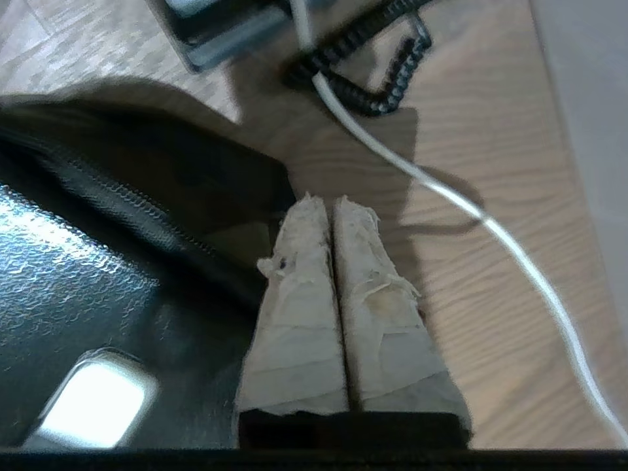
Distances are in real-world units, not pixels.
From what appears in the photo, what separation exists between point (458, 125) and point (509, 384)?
0.822 ft

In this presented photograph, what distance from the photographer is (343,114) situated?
0.287 m

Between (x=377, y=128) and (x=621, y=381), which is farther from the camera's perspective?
(x=621, y=381)

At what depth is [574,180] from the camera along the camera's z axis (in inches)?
13.51

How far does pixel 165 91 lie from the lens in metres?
0.264

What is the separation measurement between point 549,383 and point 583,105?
0.868 ft

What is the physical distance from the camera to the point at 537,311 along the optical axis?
15.22 inches

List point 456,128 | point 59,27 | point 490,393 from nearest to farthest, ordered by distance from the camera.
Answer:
point 59,27 → point 456,128 → point 490,393

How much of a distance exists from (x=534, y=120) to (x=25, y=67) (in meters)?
0.350

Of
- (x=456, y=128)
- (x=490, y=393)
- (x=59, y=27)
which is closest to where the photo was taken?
(x=59, y=27)

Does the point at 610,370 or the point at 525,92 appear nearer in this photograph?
the point at 525,92

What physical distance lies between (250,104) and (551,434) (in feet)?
1.432

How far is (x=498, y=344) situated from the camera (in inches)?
15.27

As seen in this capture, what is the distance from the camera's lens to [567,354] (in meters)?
0.411

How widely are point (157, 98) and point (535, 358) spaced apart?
0.393m

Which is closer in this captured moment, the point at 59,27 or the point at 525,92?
the point at 59,27

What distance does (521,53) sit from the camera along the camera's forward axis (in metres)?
0.311

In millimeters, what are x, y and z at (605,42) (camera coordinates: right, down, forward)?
(171, -114, 256)

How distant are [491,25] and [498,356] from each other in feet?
0.906

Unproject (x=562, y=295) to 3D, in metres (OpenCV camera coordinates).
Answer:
(0.221, 0.054, 0.386)

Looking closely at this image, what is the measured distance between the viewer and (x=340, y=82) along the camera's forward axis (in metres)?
0.279

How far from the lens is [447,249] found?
346 millimetres

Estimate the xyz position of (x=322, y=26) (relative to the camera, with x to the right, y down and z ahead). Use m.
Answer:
(0.005, -0.132, 0.268)
